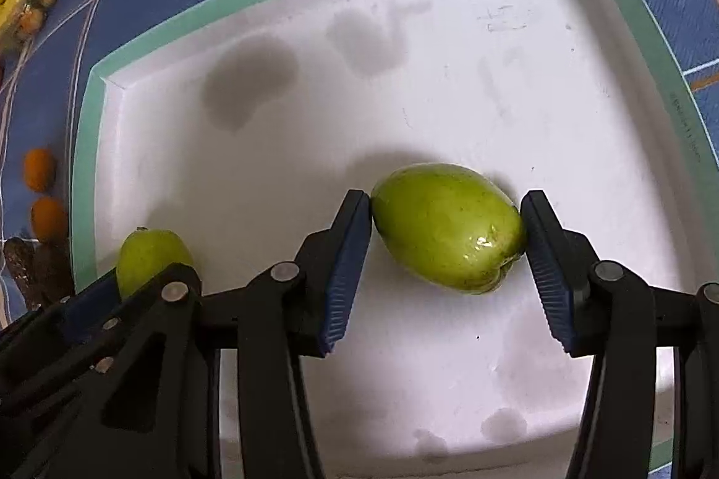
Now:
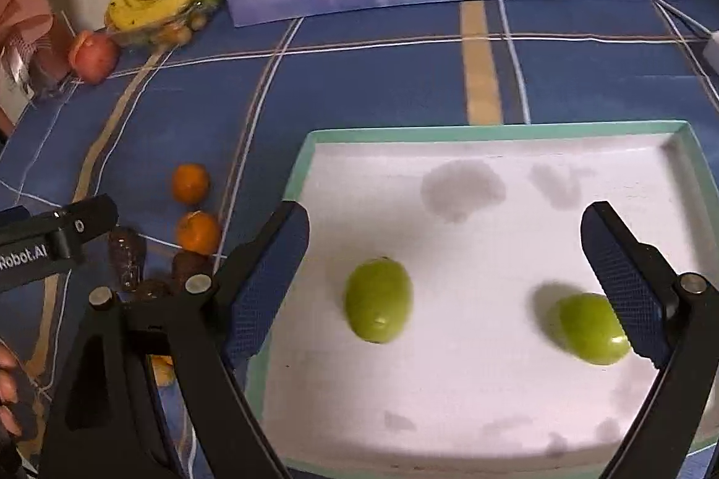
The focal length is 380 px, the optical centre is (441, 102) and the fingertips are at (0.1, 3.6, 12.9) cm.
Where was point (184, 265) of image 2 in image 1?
[43, 260]
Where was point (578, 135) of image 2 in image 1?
out of view
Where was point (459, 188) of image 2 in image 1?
[239, 80]
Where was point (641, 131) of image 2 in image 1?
out of view
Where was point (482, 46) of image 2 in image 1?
out of view
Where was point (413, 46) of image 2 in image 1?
out of view
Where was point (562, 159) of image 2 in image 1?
out of view
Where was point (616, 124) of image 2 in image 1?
out of view
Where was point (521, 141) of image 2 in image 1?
out of view
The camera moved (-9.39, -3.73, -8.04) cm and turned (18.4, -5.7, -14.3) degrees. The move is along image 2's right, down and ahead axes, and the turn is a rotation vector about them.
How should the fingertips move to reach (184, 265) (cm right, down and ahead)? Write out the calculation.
In image 1: (43, 260)
Lens distortion: too large to triangulate
Depth by eye ≈ 19.6 cm
Right of the camera ≈ -17.4 cm
Down from the camera ≈ 11.1 cm
Offset = (right, down, depth) - fingertips = (-17.4, 11.1, 19.6) - (0.1, 3.6, 12.9) = (-17.5, 7.5, 6.7) cm
Would closing now pinch that exact spot? no
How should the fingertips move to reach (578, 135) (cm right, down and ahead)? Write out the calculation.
In image 1: out of view, so can't triangulate
Depth by eye ≈ 25.5 cm
Right of the camera ≈ 9.7 cm
Down from the camera ≈ 2.4 cm
Offset = (right, down, depth) - fingertips = (9.7, 2.4, 25.5) - (0.1, 3.6, 12.9) = (9.6, -1.2, 12.6) cm
Would closing now pinch that exact spot? no
